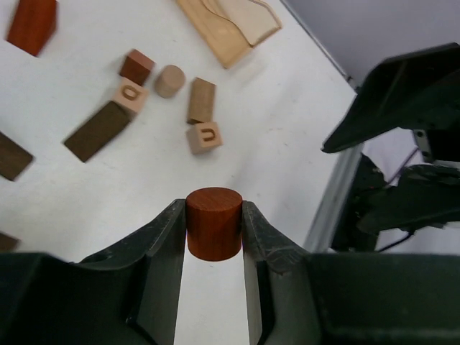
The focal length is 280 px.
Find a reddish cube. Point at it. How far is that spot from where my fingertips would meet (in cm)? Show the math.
Where the fingertips would meet: pixel (214, 207), depth ≈ 14.9 cm
Reddish cube: pixel (136, 66), depth ≈ 29.9 cm
Forward = object depth - fingertip depth = 29.9 - 14.9 = 15.0 cm
Right of the fingertips ≈ -8.9 cm
Down from the fingertips ≈ -13.3 cm
Total distance = √(forward² + right² + down²) = √(15.0² + (-8.9)² + (-13.3)²) = 21.9 cm
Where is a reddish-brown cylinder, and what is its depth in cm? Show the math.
Location: (213, 231)
Edge pixels: (214, 187), (214, 261)
Apparent span = 261 - 187 = 74 px
Physical span ≈ 3.8 cm
Depth = focal length × physical span / apparent span = 280 × 3.8 / 74 = 14.4 cm
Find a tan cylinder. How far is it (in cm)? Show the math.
Location: (169, 80)
Edge pixels: (159, 95), (179, 68)
Apparent span = √((179 - 159)² + (95 - 68)²) = 34 px
Physical span ≈ 4.0 cm
Depth = focal length × physical span / apparent span = 280 × 4.0 / 34 = 32.9 cm
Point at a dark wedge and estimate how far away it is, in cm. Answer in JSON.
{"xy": [96, 131], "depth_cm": 28.5}
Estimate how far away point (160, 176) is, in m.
0.327
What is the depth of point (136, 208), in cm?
30.6
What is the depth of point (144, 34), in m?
0.348
